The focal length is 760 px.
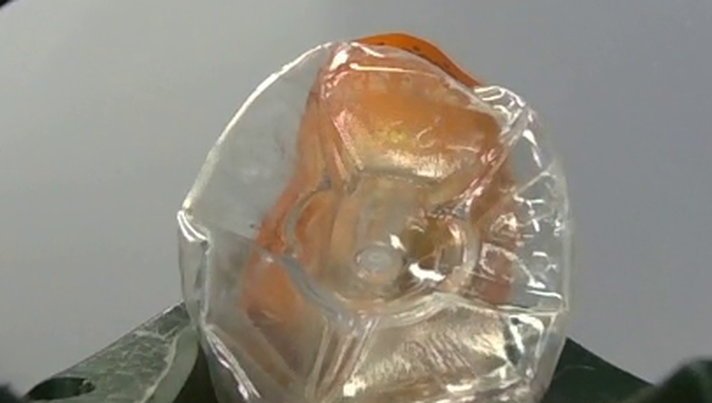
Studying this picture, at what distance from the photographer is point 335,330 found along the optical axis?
3.28 inches

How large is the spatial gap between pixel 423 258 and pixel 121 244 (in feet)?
2.527

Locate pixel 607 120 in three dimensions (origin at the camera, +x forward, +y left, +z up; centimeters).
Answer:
(84.0, -28.1, 9.1)

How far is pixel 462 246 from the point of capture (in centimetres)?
8.8

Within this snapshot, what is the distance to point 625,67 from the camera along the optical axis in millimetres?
848

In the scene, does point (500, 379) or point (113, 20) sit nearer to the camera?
point (500, 379)

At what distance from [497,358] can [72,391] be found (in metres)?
0.043

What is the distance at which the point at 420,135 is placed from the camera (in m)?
0.095

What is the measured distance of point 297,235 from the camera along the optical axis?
89 millimetres

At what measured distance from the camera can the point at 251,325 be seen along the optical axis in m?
0.092

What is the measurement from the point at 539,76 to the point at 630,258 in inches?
8.76

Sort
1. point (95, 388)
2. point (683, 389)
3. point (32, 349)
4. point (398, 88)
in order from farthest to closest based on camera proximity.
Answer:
point (32, 349), point (398, 88), point (95, 388), point (683, 389)

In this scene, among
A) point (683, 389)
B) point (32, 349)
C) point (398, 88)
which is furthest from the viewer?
point (32, 349)

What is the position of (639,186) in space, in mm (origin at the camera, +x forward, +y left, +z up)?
(832, -312, 17)

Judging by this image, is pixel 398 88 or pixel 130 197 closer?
pixel 398 88

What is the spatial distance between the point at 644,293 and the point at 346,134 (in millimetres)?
794

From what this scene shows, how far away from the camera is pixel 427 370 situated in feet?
0.264

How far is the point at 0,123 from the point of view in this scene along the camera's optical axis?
2.712ft

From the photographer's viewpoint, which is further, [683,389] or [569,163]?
[569,163]

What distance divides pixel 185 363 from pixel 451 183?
3.7 centimetres

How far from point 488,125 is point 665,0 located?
86.3cm

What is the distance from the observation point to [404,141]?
0.095 metres

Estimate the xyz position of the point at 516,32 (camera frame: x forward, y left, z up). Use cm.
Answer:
(84.9, -18.2, 19.2)
